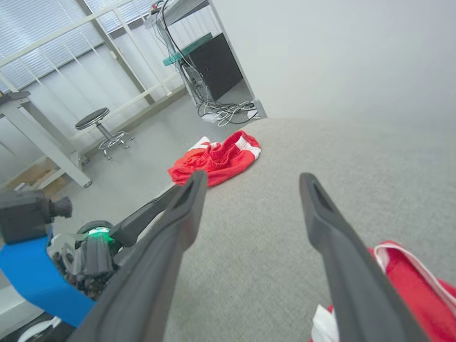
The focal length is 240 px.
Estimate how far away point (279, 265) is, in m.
0.269
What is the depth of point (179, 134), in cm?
210.3
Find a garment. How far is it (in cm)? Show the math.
Position in the image: (224, 159)
Endpoints: (173, 180), (253, 138)
Apparent size = √((253 − 173)² + (180 − 138)²) = 90 px
True size ≈ 18.0 cm
Depth = focal length × true size ÷ apparent size = 240 × 18.0 ÷ 90 = 48.0 cm
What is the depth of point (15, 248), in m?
0.153
